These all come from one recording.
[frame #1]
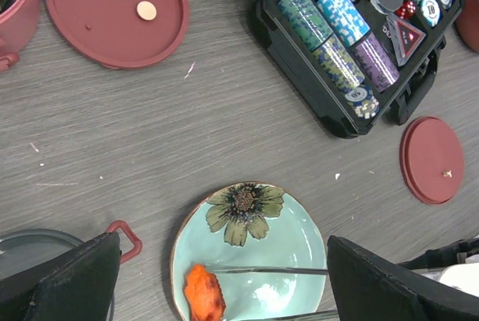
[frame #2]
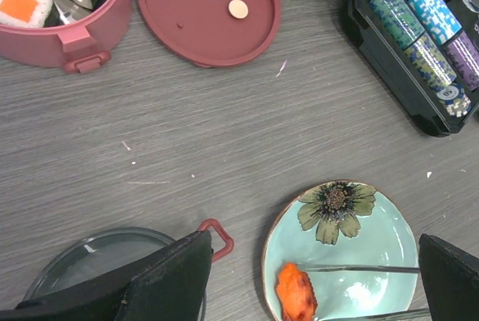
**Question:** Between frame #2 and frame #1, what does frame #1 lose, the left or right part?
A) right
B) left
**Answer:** B

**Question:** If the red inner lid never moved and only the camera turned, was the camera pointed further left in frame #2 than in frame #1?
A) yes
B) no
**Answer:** A

